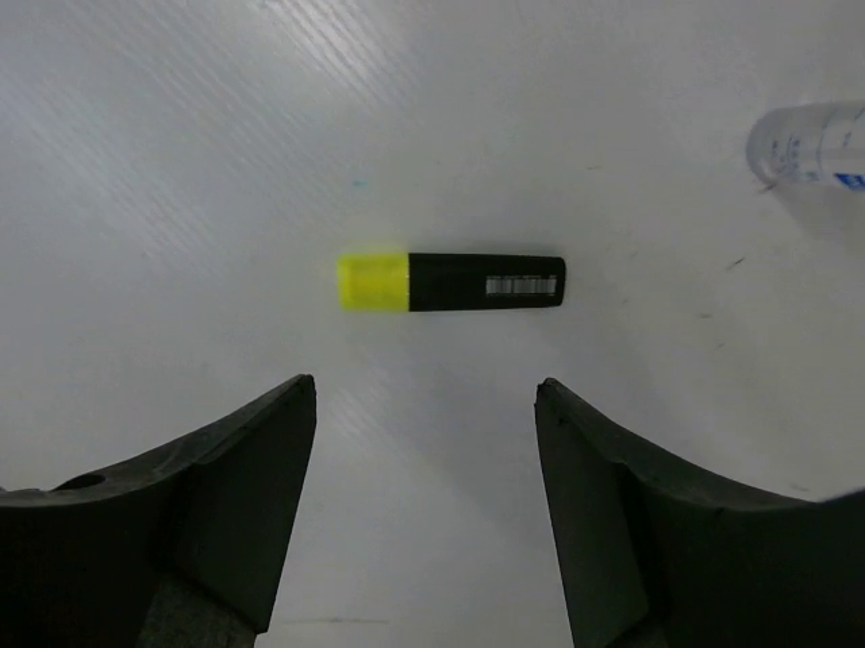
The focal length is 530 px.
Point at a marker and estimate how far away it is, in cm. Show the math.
Pixel: (403, 282)
Edges: (338, 282), (564, 282)
Size in pixels = 564 - 338 = 226 px
Physical size ~ 10.3 cm
Distance from the camera = focal length * physical size / size in pixels = 530 * 10.3 / 226 = 24.2 cm
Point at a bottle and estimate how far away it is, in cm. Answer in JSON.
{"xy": [806, 145], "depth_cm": 20.3}
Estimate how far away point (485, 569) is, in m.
0.32
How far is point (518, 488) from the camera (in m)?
0.30
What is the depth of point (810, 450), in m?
0.30
